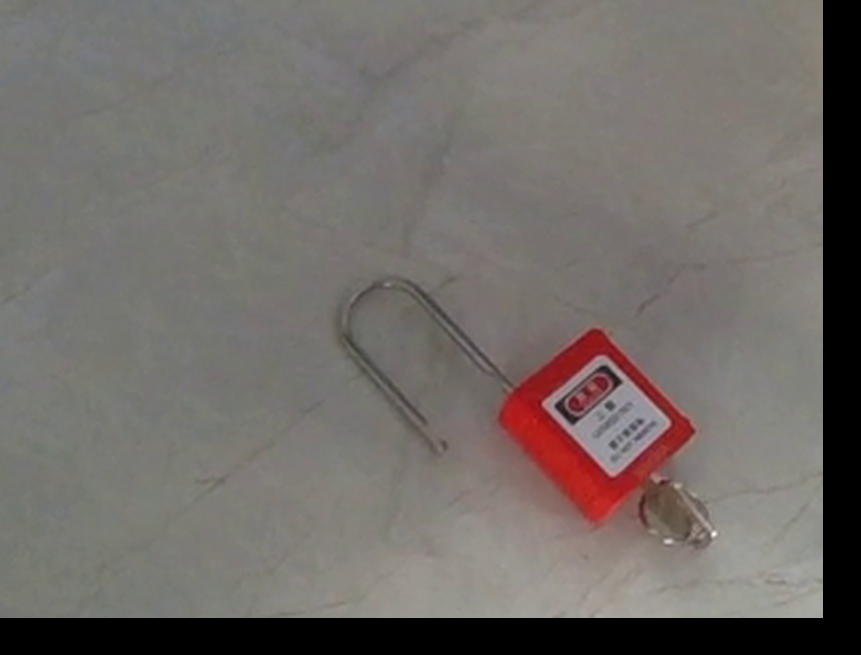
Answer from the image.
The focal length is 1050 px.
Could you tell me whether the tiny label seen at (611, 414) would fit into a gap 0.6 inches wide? no
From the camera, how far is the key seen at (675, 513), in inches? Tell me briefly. It's about 12.4 inches away.
